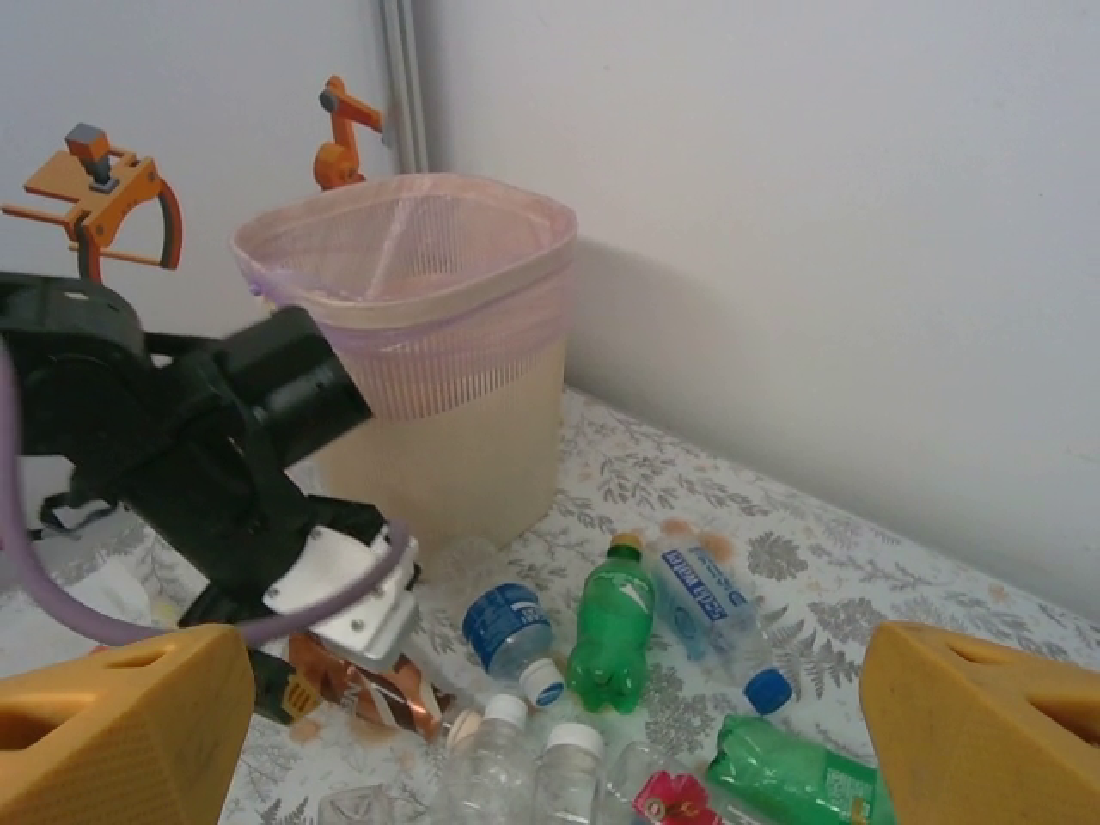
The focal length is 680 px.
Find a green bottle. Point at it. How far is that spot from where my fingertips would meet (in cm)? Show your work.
Where the fingertips would meet: pixel (555, 658), depth ≈ 9.4 cm
Green bottle: pixel (609, 671), depth ≈ 49.8 cm
Ahead = object depth - fingertip depth = 49.8 - 9.4 = 40.4 cm
Right of the fingertips ≈ 4.2 cm
Down from the fingertips ≈ 15.8 cm
Total distance = √(ahead² + right² + down²) = √(40.4² + 4.2² + 15.8²) = 43.6 cm
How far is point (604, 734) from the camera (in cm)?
51.3
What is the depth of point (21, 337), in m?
0.251
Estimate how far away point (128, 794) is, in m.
0.069
